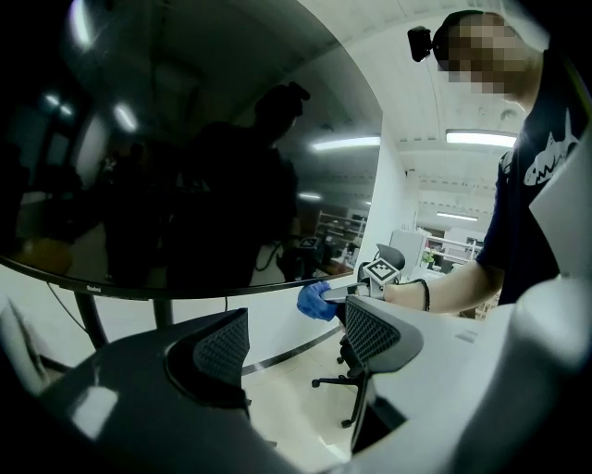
How much farther than the spot at (417, 300) is the spot at (254, 317) from the camera? Report lengths in mm. A rough figure will do. 490
Camera distance of the cloth at (317, 300)? Report lengths in mm. A rough figure will do. 279
Tell me the distance between the camera and the spot at (263, 340). Report lengths in mm. A rough figure will do. 785
Checking: how far is the spot at (324, 323) from my camera right now? Report lengths in mm. A rough figure will do. 1224
Assess if the spot at (302, 330) is at a larger distance from the camera than the spot at (269, 328). (yes/no) yes
